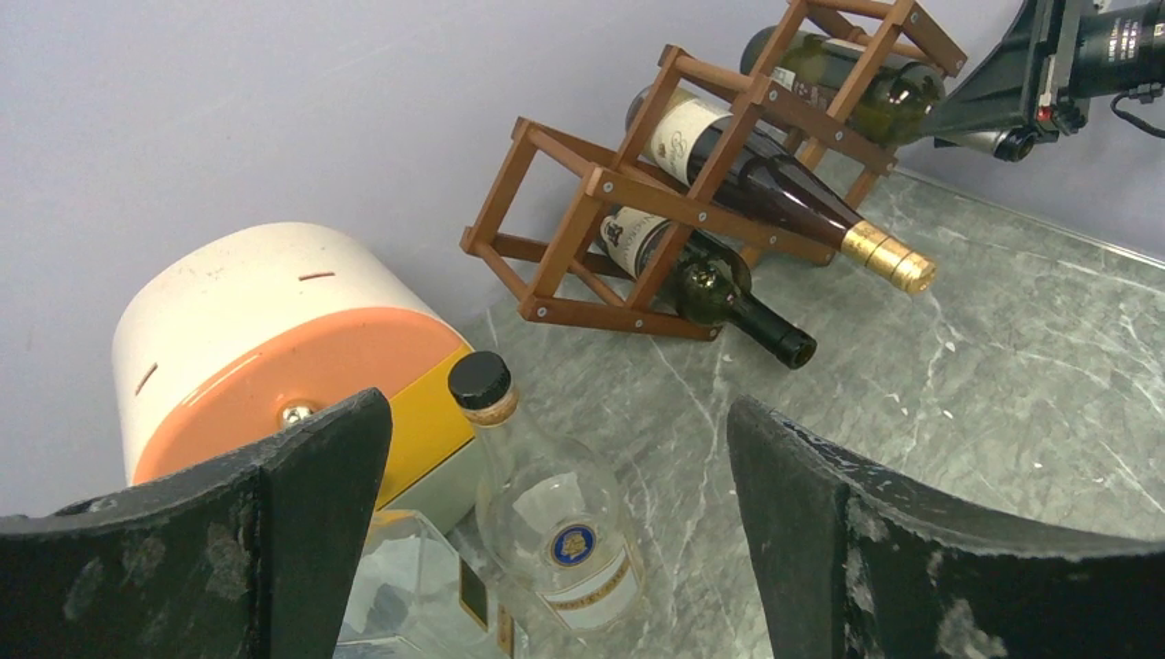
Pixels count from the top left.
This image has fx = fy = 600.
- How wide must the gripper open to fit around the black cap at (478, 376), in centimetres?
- around 2.7 centimetres
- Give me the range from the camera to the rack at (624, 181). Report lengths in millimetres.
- around 419 millimetres
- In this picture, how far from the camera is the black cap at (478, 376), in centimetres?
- around 27.4 centimetres
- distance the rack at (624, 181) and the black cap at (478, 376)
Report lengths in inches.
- around 8.2 inches
